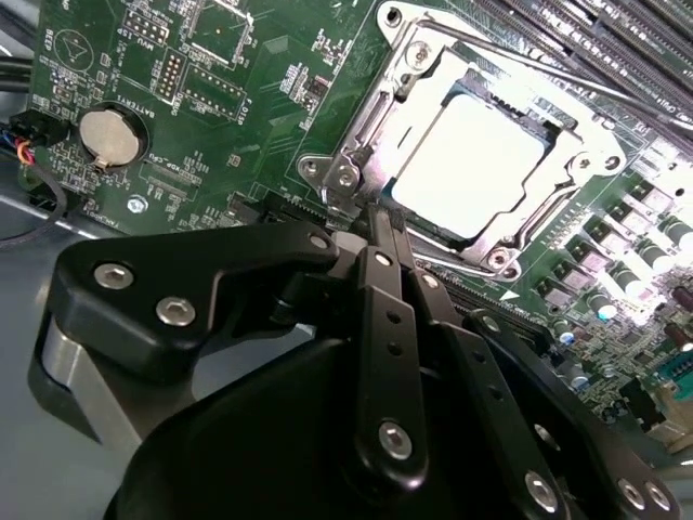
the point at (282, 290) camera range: 10.4 cm
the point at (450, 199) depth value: 15.5 cm
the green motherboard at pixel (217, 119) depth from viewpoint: 14.9 cm
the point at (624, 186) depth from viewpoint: 16.0 cm
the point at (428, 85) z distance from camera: 13.4 cm
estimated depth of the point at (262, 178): 16.0 cm
